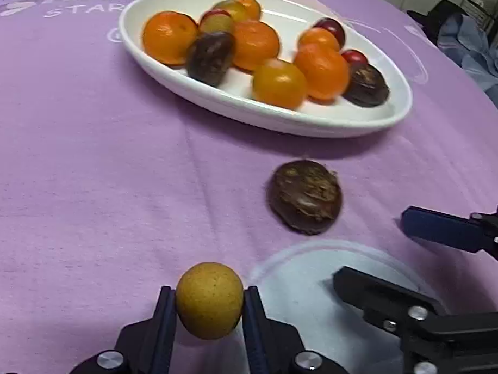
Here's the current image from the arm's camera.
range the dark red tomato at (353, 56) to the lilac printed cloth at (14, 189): 288 millimeters
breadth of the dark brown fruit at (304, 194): 40 millimeters
